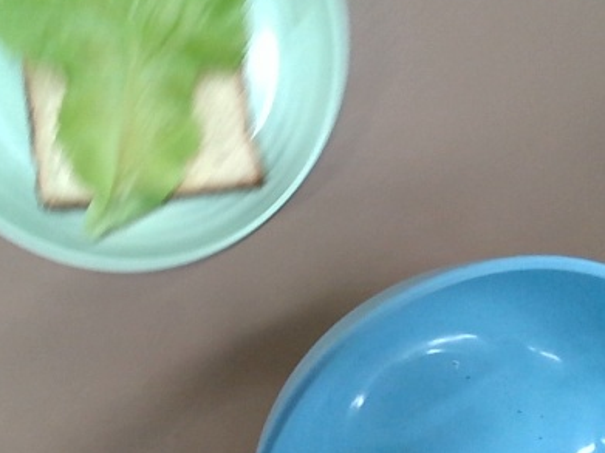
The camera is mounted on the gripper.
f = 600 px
From the camera's point of view, which is nearer: point [322, 288] or the lettuce at [124, 50]?

The lettuce at [124, 50], it seems.

Which is further off, point [420, 356] or point [194, 30]?

My answer is point [194, 30].

I'd like to know how much farther the bread slice at [225, 139] is than point [604, 277] from where the camera is. Report lengths in centimeters.

15.3 centimetres, approximately.

Hey, which is nearer the camera, point [68, 149] or point [409, 254]?

The nearer one is point [68, 149].

